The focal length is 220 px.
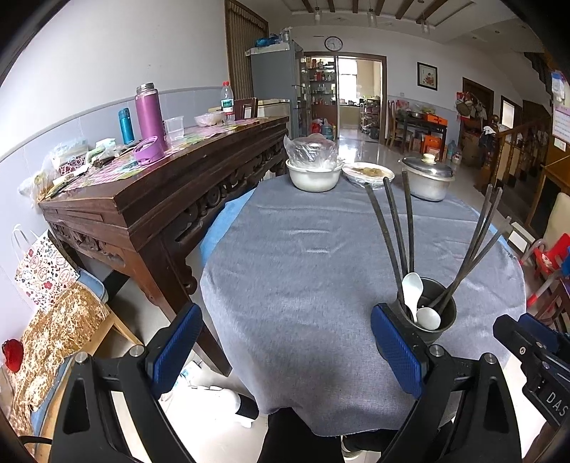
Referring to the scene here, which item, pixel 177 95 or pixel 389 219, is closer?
pixel 389 219

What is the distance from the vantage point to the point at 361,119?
425.7 cm

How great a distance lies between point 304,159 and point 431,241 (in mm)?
415

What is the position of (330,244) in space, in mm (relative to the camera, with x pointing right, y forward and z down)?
(96, 452, 2)

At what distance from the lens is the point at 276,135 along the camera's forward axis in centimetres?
90.7

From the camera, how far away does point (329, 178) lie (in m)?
0.62

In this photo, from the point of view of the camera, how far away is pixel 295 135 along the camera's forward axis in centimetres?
272.3

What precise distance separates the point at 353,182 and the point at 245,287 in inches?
20.80

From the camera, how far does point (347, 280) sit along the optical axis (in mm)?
370

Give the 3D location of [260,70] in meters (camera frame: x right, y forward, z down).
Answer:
(-0.337, 2.333, -2.432)

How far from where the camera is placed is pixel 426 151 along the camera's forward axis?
10.833 ft

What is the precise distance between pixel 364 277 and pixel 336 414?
238 mm

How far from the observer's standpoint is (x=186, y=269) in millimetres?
474

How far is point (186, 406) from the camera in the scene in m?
0.59

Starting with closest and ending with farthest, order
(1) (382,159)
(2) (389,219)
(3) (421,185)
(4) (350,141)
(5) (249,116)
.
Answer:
1. (2) (389,219)
2. (3) (421,185)
3. (5) (249,116)
4. (1) (382,159)
5. (4) (350,141)

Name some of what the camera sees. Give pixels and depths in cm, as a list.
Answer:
- purple flask [149,114]: 38.4 cm
- grey cloth [303,249]: 44.5 cm
- carved wooden sideboard [149,210]: 34.4 cm

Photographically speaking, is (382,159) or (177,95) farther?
(382,159)

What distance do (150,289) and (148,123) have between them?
1.294 feet
